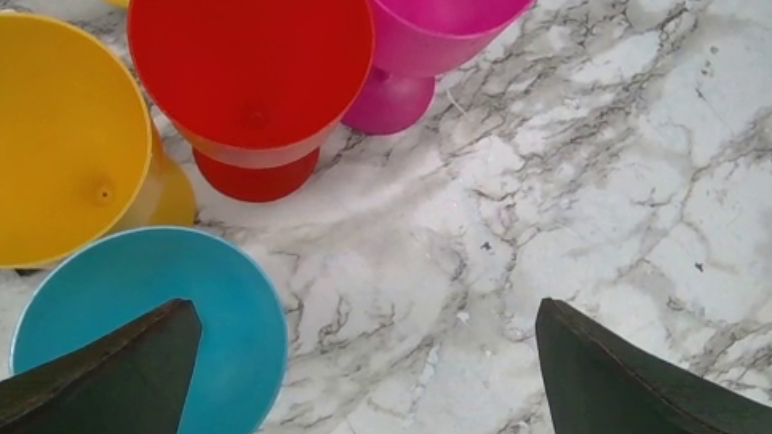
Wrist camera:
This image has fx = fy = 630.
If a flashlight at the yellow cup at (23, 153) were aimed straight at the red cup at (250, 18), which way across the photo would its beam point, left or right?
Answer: right
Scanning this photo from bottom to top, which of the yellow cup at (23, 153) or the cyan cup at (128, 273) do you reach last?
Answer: the yellow cup
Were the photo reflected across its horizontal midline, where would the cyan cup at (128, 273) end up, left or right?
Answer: left
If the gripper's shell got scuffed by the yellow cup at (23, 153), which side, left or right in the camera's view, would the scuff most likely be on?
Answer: left
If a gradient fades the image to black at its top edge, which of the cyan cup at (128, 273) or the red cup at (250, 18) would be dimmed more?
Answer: the red cup
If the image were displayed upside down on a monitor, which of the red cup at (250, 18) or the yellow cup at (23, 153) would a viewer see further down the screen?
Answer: the red cup
